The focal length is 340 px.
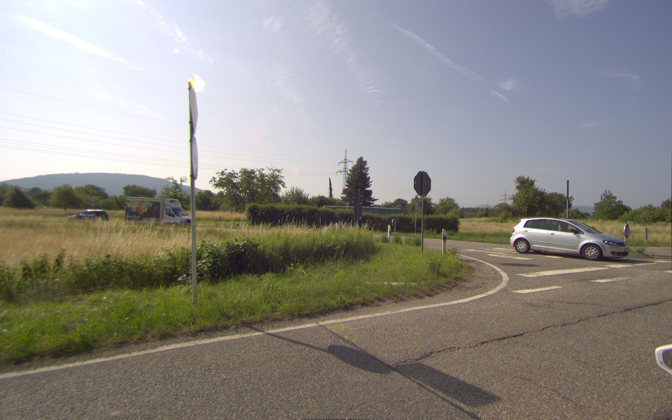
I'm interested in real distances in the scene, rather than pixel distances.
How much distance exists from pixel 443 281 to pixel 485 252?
27.0 ft

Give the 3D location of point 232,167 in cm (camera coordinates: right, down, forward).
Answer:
(-1735, -708, 5650)

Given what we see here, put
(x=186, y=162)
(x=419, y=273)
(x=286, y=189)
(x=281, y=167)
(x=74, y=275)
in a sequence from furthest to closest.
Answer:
(x=281, y=167) > (x=286, y=189) > (x=419, y=273) > (x=74, y=275) > (x=186, y=162)

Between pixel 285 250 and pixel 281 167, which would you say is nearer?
pixel 285 250

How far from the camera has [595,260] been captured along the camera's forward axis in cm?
1259

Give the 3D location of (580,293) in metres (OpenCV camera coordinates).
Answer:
(4.84, 1.56, 6.88)

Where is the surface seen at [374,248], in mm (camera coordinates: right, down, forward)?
(1259, 1204, 12056)

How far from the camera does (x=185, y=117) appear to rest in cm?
478

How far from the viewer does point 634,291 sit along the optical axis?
7205 millimetres

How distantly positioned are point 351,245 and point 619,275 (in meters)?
7.31

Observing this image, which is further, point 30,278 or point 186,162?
point 30,278

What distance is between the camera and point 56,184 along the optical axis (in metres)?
73.5

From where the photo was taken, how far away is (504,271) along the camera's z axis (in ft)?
30.9

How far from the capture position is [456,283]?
7.64 meters

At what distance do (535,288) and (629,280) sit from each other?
3147 mm

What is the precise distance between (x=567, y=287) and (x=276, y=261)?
6487 millimetres

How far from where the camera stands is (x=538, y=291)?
22.5 feet

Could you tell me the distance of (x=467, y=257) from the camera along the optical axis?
1294cm

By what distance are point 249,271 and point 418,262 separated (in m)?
4.32

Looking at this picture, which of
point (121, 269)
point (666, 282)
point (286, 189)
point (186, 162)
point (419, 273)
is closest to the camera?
point (186, 162)

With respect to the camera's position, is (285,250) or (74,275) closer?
(74,275)

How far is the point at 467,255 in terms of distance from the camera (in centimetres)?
1344

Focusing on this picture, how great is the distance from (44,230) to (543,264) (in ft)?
110
